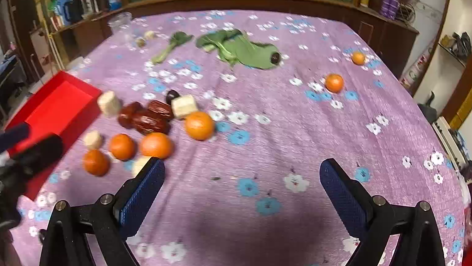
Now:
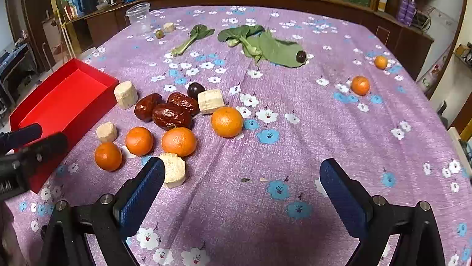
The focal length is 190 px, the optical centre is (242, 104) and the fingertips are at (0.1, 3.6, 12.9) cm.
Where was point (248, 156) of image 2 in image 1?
[219, 157]
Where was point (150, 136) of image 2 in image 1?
[131, 142]
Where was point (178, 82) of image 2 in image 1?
[157, 90]
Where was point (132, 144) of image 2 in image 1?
[116, 150]
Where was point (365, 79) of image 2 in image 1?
[339, 76]
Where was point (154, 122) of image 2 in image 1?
[134, 128]
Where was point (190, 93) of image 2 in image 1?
[167, 100]
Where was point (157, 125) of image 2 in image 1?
[138, 132]
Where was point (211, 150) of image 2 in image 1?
[185, 152]
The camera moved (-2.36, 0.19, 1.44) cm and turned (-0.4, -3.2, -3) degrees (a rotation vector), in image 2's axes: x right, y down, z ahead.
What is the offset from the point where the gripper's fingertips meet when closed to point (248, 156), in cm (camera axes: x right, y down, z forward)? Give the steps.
In image 1: (219, 157)
Lens distortion: small
Corrected for the turn = (219, 157) rotated by (0.4, 3.2, 3) degrees = (227, 154)
Disparity in x = 227 − 248 = -21 px
Pixels from centre = 227 − 242 = -15 px
Depth = (focal length × move right − pixels from centre × move ahead) / disparity = (190 × (-2.36) − (-15) × 1.44) / (-21) = (-448.4 − (-21.6)) / (-21) = -426.8 / (-21) = 20.3 cm
Right of the camera ≈ 0.7 cm
Down from the camera ≈ 5.7 cm
From the fingertips = (right, down, depth) − fingertips = (0.7, 5.7, 20.3) − (0.1, 3.6, 12.9) = (0.6, 2.1, 7.4) cm
Between the fingers? no
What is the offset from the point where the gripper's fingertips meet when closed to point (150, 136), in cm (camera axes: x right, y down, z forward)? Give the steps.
In image 1: (131, 142)
Lens distortion: too large to triangulate
Depth ≈ 19.4 cm
Right of the camera ≈ -10.4 cm
Down from the camera ≈ 3.6 cm
From the fingertips = (right, down, depth) − fingertips = (-10.4, 3.6, 19.4) − (0.1, 3.6, 12.9) = (-10.5, 0.0, 6.5) cm
Between the fingers? no
